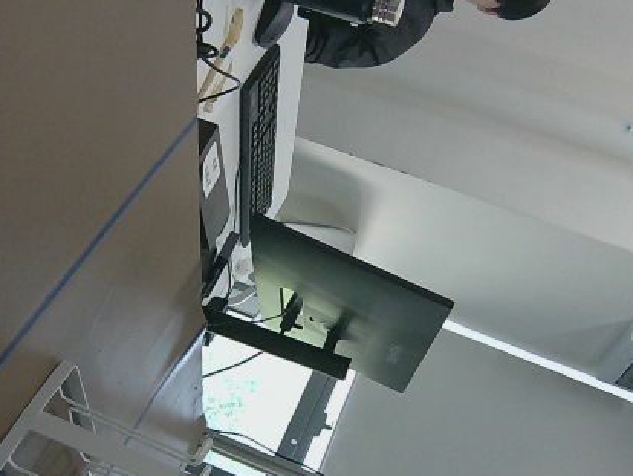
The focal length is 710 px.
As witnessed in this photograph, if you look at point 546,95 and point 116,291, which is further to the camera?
point 546,95

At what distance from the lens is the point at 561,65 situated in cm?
269.5

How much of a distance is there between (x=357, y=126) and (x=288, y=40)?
3.772ft

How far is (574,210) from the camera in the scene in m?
2.366

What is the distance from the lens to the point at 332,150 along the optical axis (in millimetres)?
2449

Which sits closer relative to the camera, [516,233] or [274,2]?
[274,2]

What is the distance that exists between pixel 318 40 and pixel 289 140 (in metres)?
0.280

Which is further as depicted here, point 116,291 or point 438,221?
point 438,221

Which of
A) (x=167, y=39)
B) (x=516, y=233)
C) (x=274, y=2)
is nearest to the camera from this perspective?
(x=167, y=39)

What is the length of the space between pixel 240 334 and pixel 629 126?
1744 millimetres

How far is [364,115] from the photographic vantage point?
254.1cm

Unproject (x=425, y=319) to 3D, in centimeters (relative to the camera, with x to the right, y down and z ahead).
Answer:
(16.1, 12.0, 104.9)

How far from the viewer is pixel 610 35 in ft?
8.447

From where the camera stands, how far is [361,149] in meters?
2.459

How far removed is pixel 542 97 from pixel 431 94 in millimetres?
374

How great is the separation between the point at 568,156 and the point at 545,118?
6.04 inches

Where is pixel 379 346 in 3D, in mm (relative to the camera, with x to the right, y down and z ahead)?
(109, 188, 1222)

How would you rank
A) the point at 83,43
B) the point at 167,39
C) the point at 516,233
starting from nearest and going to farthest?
the point at 83,43
the point at 167,39
the point at 516,233

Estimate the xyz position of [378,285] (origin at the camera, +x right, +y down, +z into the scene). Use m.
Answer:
(0.089, 0.068, 1.024)

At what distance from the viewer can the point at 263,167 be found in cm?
146.6

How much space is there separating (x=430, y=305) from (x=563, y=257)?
1.556 metres

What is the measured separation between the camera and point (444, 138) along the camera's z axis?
8.221 feet

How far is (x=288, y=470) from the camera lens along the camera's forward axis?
4.313 feet
